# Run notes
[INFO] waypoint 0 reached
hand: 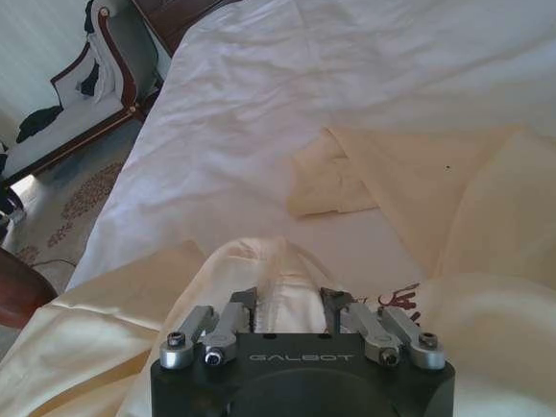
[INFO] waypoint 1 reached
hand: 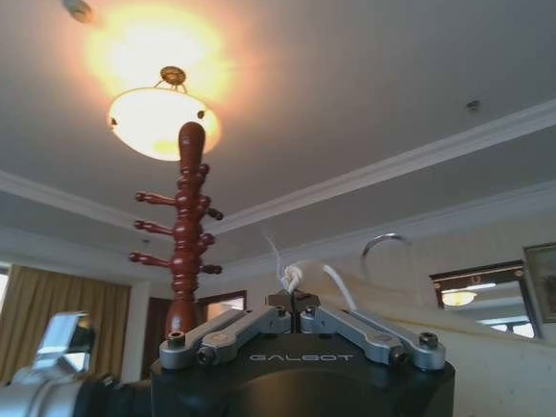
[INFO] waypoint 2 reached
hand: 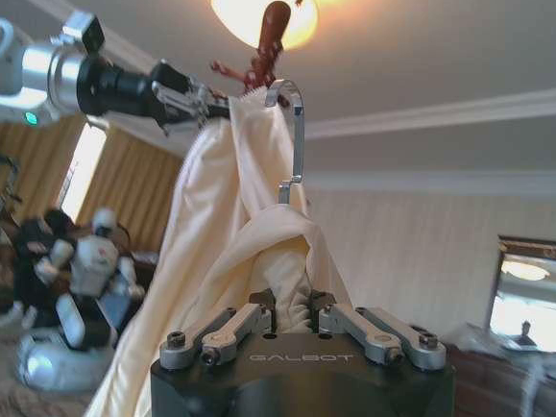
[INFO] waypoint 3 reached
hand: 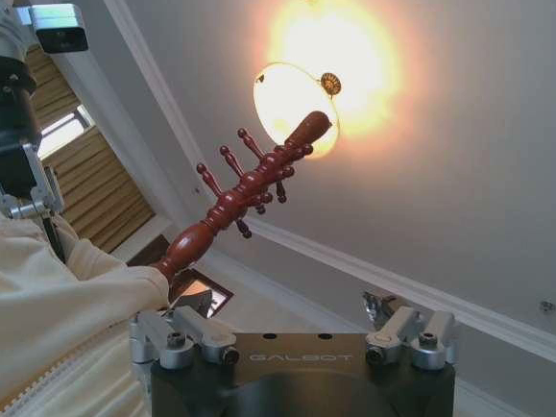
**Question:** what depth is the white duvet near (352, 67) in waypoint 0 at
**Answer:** Approx. 51.5 cm

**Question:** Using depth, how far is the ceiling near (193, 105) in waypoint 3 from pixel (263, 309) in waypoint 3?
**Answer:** Approx. 249.6 cm

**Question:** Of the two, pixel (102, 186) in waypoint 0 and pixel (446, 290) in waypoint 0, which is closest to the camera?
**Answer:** Pixel (446, 290) in waypoint 0

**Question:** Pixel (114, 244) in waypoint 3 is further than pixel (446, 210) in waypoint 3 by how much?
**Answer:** Approx. 296.6 cm

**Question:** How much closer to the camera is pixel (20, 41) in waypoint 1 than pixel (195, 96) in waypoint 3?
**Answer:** 148.9 cm

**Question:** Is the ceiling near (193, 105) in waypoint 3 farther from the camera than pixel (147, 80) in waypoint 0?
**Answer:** Yes

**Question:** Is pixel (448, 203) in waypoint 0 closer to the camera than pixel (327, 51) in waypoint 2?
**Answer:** Yes

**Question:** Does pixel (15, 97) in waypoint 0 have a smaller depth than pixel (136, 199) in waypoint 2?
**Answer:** Yes

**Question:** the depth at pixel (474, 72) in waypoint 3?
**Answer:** Approx. 167.1 cm

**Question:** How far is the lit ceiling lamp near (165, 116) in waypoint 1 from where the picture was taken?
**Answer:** Approx. 183.5 cm

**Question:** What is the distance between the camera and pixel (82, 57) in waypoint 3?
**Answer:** Approx. 383.5 cm

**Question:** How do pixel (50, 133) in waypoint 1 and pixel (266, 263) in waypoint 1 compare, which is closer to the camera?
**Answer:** Pixel (50, 133) in waypoint 1

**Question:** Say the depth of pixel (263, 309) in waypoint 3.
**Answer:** Approx. 455.4 cm

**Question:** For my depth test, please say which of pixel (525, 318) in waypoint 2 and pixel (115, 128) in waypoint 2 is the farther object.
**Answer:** Pixel (115, 128) in waypoint 2

